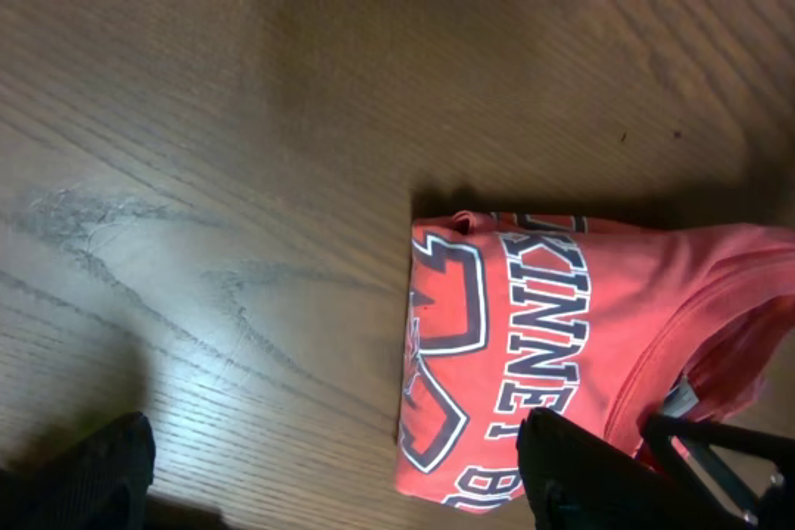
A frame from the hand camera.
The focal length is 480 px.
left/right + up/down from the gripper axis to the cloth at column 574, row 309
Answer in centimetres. Shift 12.2 centimetres right and 5.6 centimetres down.
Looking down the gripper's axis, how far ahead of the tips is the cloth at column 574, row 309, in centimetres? Still 14.0 centimetres.
